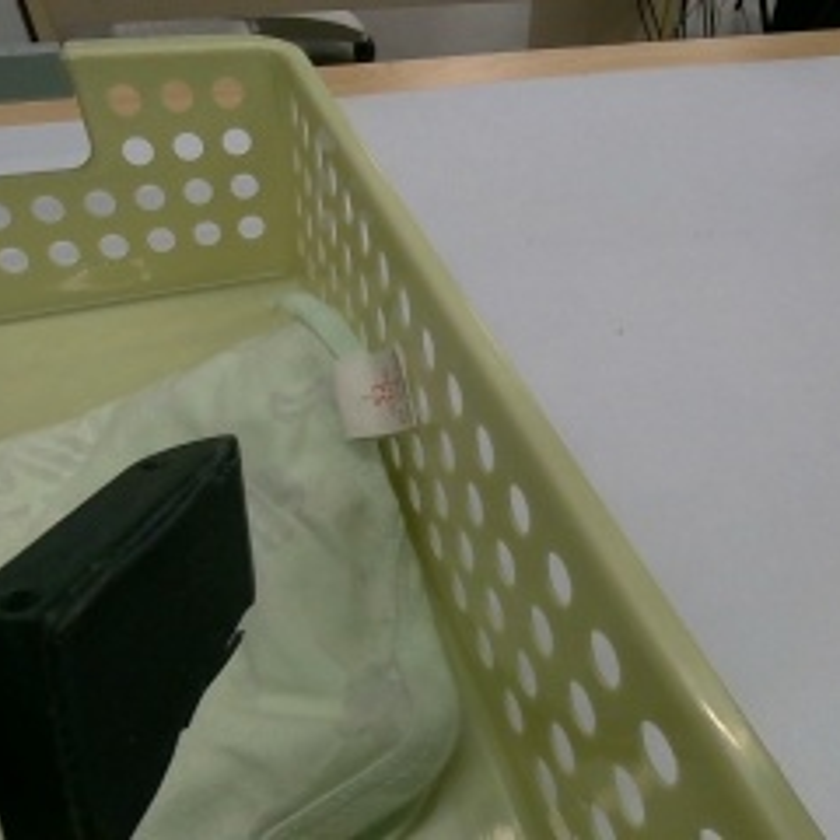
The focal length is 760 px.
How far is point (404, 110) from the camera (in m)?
0.395
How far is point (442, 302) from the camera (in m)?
0.148
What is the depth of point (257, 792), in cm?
13.9
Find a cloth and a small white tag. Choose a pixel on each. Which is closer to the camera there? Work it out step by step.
Cloth: at (320, 740), depth ≈ 14.4 cm
Small white tag: at (376, 407), depth ≈ 18.5 cm
Depths: 14.4 < 18.5
Closer to the camera: cloth
